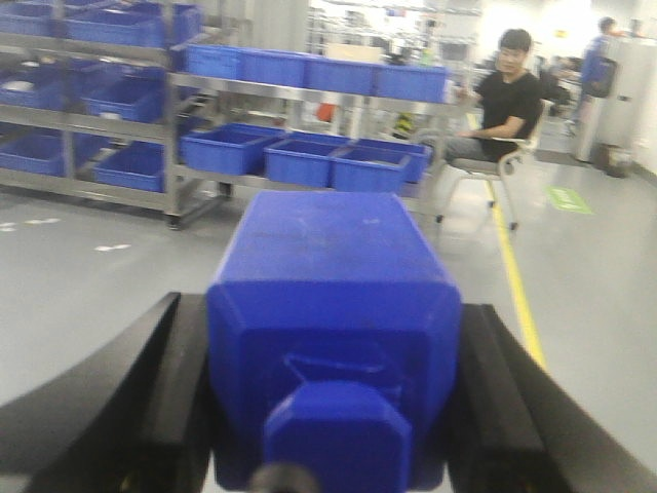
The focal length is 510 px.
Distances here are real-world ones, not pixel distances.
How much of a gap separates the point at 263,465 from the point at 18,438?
0.134 ft

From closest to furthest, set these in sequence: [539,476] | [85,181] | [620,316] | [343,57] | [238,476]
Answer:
1. [539,476]
2. [238,476]
3. [620,316]
4. [343,57]
5. [85,181]

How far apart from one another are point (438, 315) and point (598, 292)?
115.22 inches

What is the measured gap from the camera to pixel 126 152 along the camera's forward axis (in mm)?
3278

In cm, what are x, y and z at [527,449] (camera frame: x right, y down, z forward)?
(3.0, 3.2, 7.2)

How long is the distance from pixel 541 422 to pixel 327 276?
3.9 cm

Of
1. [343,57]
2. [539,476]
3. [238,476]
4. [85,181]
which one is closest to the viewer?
[539,476]

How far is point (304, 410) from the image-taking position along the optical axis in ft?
0.248

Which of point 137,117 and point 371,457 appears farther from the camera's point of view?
point 137,117

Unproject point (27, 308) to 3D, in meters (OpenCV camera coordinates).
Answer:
(-1.160, 0.345, 2.088)

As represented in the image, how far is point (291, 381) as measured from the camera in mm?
83

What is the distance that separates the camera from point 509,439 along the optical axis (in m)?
0.074

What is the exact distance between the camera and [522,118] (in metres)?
3.251

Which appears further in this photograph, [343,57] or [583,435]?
[343,57]

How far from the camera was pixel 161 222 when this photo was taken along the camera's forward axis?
10.024 feet

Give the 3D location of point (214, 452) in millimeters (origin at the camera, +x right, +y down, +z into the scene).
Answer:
(-19, 43, 96)

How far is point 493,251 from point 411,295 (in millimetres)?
3129

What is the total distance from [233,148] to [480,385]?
266.8 centimetres

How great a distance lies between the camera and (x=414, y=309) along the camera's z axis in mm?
84

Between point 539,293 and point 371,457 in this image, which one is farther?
point 539,293

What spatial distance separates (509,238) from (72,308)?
2.511 meters

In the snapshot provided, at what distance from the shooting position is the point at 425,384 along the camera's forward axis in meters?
0.083

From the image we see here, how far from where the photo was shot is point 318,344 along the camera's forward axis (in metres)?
0.082
